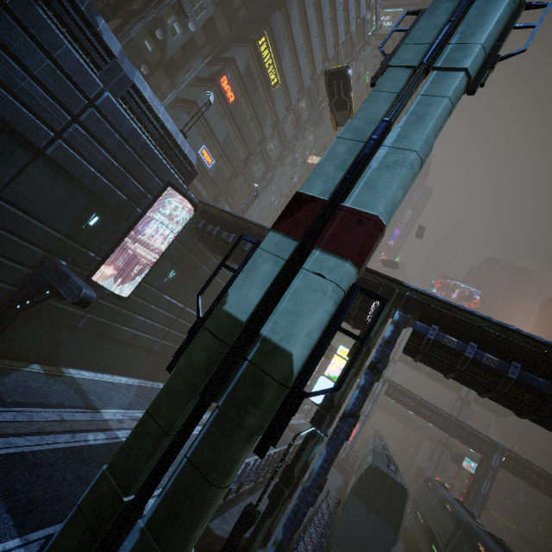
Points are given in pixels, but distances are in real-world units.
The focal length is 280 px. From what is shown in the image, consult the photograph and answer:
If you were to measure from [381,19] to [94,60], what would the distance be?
76.7m

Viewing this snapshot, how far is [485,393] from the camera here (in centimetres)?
1089

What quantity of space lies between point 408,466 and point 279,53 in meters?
90.6

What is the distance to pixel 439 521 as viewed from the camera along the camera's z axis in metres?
24.8

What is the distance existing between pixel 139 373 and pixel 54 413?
8.48 m

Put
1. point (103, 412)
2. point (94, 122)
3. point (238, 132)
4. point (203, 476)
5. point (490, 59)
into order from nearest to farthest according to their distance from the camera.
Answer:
point (203, 476) → point (490, 59) → point (94, 122) → point (103, 412) → point (238, 132)

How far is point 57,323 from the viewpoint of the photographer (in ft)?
45.3

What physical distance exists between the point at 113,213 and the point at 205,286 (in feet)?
34.3

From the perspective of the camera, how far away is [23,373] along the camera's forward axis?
487 inches

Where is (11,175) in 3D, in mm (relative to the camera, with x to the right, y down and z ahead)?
(-9922, -3771, 10359)

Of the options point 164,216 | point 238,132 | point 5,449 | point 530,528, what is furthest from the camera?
point 530,528

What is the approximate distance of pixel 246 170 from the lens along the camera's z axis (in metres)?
34.6

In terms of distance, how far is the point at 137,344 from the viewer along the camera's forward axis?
18141mm

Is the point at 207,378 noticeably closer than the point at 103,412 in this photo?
Yes

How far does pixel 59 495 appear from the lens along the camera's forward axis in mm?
8227

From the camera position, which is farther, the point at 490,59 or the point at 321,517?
the point at 321,517

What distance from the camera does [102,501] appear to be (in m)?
4.64

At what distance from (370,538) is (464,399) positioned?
4961cm

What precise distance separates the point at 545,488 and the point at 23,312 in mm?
47195

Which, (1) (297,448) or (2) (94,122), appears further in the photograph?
(1) (297,448)

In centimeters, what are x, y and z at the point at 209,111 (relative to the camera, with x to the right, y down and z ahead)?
(-633, -1555, 2612)

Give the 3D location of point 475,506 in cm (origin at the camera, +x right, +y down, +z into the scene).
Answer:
(2126, 2457, 2939)

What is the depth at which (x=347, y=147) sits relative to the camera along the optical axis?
6441 mm
